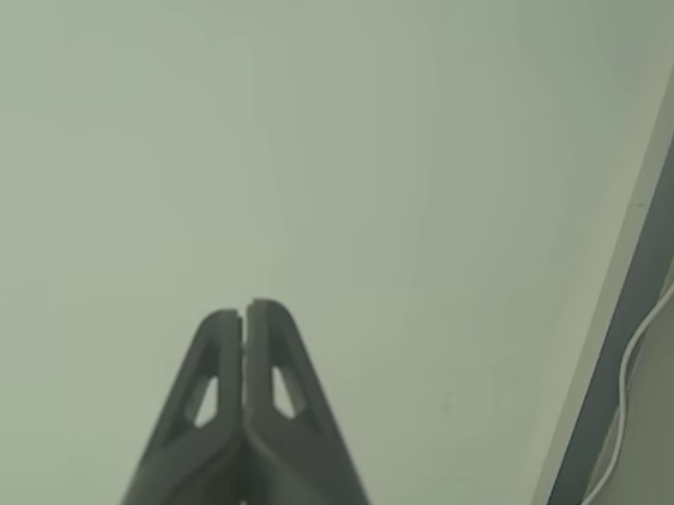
Q1. What's the distance from my viewpoint to the surface at x=70, y=55?
Options: 98.3 inches | 23.8 inches | 48.4 inches
A1. 23.8 inches

Q2. What's the distance from my viewpoint to the surface at x=607, y=309?
Options: 71.2 inches | 151.2 inches | 33.5 inches | 15.8 inches
A2. 33.5 inches

Q3. What's the distance from my viewpoint to the surface at x=577, y=105?
Options: 28.8 inches | 138.0 inches | 13.2 inches | 63.1 inches
A3. 28.8 inches

Q4. What's the distance from my viewpoint to the surface at x=5, y=416?
Options: 8.0 inches | 30.6 inches | 4.1 inches | 15.7 inches
A4. 30.6 inches

Q5. What's the distance from my viewpoint to the surface at x=467, y=286?
Options: 32.0 inches | 16.0 inches
A5. 32.0 inches

Q6. What's the distance from my viewpoint to the surface at x=23, y=219?
Options: 26.3 inches | 16.6 inches
A6. 26.3 inches

